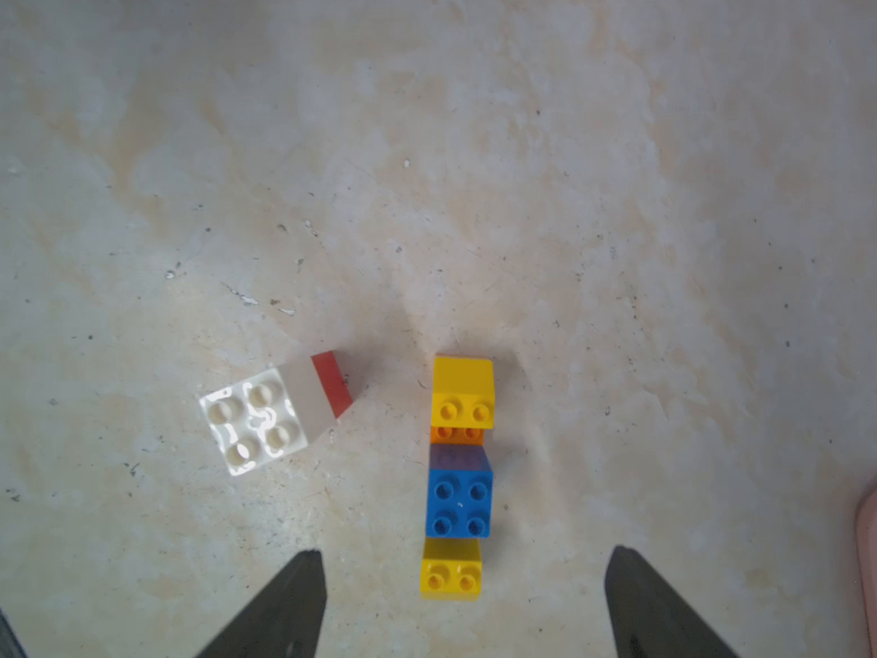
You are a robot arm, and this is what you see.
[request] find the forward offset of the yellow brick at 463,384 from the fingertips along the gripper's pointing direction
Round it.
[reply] Approx. 10 centimetres.
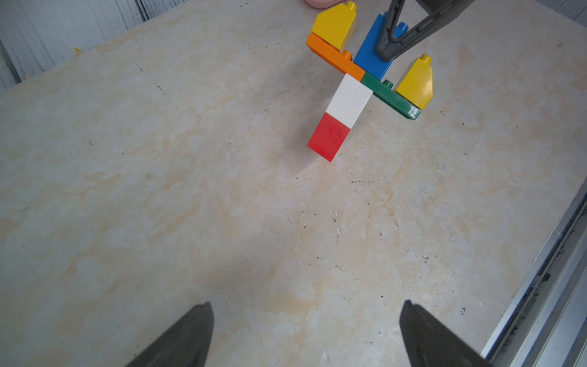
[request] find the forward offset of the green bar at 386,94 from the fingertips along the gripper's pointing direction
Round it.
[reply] Approx. 15 centimetres.
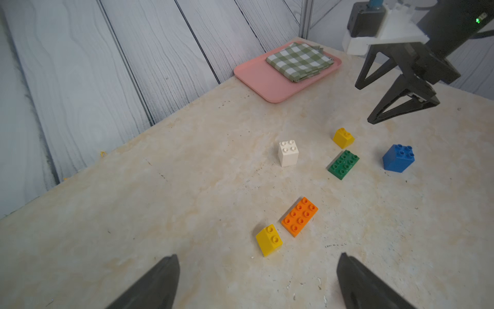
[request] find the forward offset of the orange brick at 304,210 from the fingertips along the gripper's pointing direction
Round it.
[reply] Approx. 17 centimetres.
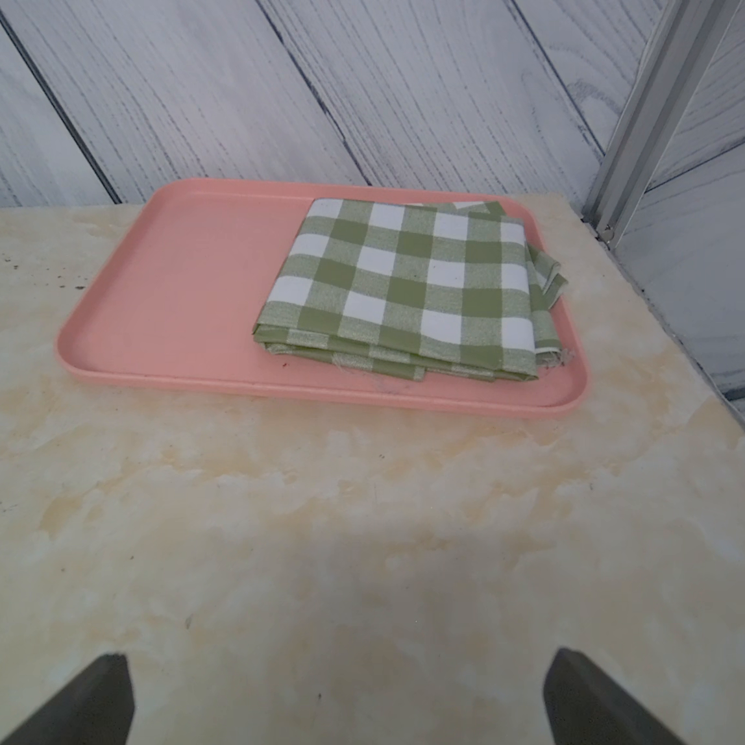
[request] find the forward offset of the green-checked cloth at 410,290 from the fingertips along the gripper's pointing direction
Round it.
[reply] Approx. 21 centimetres.
